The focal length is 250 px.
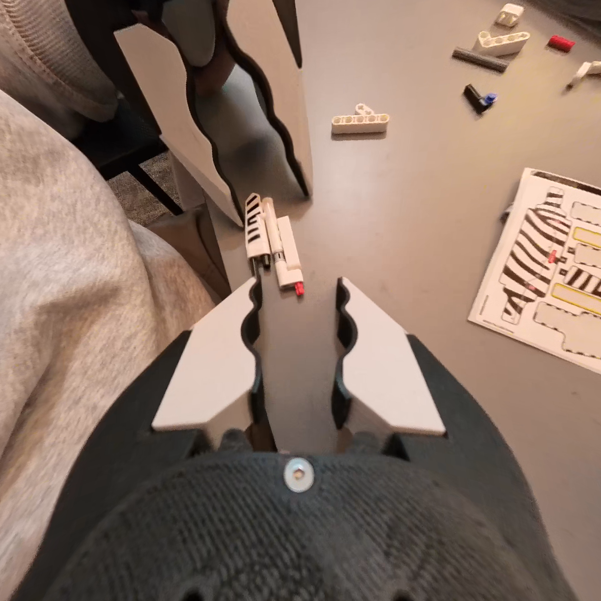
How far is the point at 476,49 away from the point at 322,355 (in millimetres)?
250

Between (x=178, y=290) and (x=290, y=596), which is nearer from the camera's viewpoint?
(x=290, y=596)

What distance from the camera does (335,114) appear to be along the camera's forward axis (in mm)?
191

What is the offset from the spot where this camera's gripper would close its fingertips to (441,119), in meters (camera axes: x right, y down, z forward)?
(0.100, -0.113, 0.025)

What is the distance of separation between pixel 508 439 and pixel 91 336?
0.737 ft

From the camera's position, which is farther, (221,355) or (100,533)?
(221,355)

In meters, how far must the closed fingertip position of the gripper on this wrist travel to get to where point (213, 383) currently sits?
0.092

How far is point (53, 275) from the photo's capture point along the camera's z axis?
13.4 cm

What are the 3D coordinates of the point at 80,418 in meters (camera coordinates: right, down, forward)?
(-0.112, 0.060, 0.128)

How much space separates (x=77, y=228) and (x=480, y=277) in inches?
9.64

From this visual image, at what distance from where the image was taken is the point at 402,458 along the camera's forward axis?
6.1 centimetres

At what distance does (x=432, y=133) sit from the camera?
0.176m

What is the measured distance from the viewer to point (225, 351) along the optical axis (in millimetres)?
83

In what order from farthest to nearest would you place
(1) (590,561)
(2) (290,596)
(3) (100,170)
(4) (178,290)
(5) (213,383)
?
(3) (100,170) → (4) (178,290) → (1) (590,561) → (5) (213,383) → (2) (290,596)

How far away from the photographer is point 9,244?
0.471 ft

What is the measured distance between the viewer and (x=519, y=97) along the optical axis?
6.87 inches

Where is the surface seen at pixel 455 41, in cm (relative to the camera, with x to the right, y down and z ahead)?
(11.9, -19.9, 19.4)

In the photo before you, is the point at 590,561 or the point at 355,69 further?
the point at 355,69

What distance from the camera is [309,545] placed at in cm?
4.1

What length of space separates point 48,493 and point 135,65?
0.671 feet

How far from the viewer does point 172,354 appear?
0.269 feet

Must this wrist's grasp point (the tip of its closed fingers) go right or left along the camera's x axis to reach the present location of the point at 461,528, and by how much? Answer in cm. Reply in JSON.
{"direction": "right", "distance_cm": 2.8}

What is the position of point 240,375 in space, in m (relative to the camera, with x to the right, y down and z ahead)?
(-0.018, 0.022, 0.075)

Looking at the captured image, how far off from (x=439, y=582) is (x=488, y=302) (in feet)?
0.464

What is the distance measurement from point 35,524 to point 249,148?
0.243 meters

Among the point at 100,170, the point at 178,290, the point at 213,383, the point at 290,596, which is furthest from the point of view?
the point at 100,170

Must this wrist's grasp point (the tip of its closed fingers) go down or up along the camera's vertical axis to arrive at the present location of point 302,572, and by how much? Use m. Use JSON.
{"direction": "down", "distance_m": 0.056}
